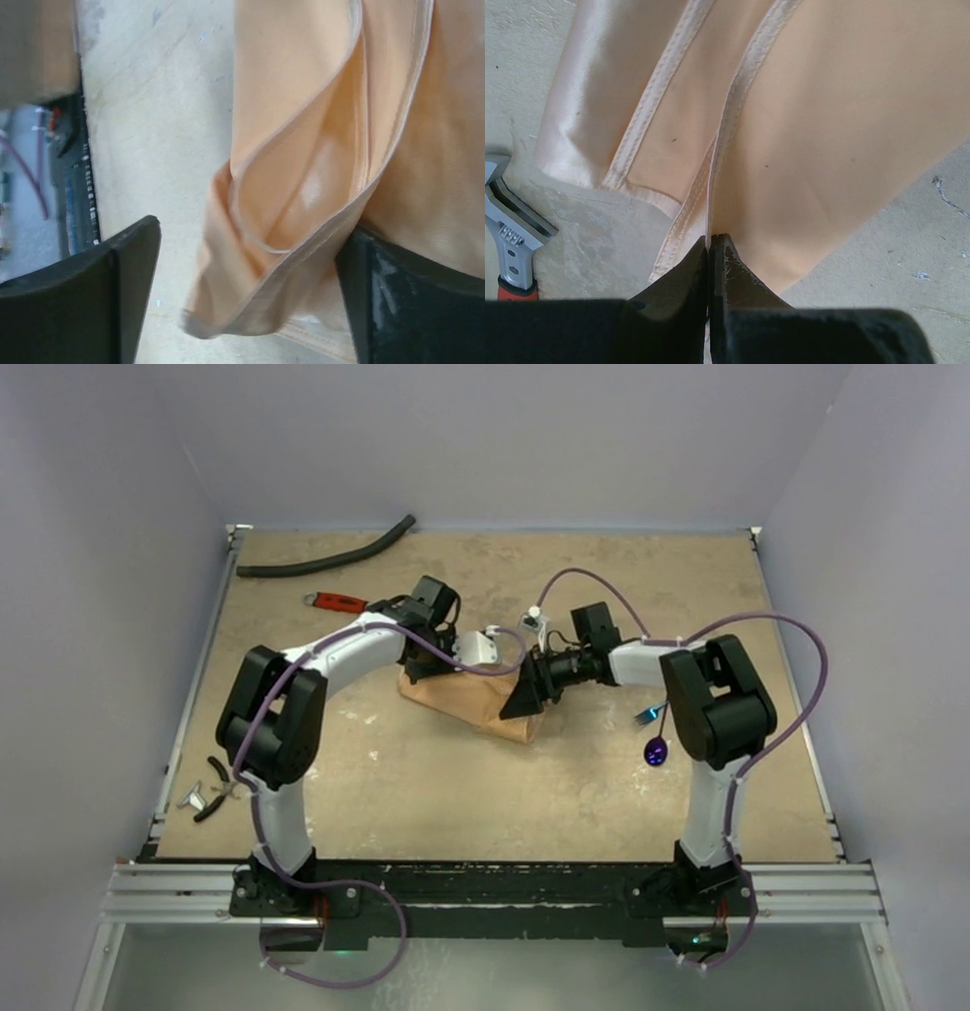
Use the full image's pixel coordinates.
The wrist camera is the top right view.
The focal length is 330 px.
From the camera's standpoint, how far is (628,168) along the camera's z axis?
15.9cm

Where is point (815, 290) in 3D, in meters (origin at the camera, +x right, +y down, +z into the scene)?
(0.052, 0.064, 0.191)

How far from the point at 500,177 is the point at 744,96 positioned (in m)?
0.175

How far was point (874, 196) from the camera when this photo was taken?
0.146 meters

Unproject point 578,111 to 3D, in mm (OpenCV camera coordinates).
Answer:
(-64, -30, 141)

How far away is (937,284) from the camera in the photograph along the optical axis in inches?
6.50

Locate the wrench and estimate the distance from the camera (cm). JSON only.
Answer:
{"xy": [506, 220], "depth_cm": 21.2}

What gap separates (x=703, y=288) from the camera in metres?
0.093

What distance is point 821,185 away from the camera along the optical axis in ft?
0.484

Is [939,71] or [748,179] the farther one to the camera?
[748,179]

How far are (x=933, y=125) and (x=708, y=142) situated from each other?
0.304ft

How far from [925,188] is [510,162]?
9.20 inches

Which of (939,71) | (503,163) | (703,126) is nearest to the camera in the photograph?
(939,71)

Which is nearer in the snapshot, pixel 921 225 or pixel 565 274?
pixel 921 225

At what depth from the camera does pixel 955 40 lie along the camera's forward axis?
0.353 ft

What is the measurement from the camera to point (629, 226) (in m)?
0.206

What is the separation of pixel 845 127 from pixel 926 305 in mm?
116

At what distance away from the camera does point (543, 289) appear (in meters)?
0.274
